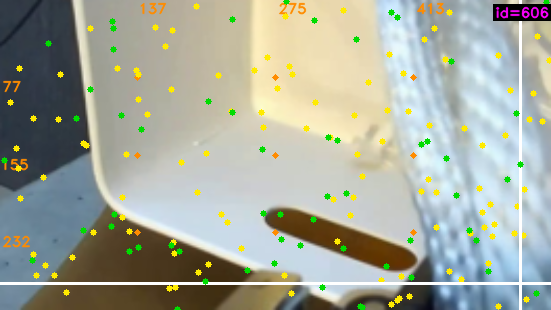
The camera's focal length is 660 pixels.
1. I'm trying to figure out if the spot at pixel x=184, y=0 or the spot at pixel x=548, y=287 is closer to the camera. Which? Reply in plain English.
It looks like the spot at pixel x=548, y=287 is nearer.
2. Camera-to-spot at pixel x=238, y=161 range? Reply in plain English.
Close to 47.5 cm.
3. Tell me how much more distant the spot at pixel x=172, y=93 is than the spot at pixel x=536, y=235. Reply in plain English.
Close to 30.8 cm.
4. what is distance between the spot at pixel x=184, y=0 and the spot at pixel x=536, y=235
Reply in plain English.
Looks like 32.9 cm.
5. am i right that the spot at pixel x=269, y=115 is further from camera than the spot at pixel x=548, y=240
Yep.
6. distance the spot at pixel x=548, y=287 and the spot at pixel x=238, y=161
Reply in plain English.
~35.5 cm
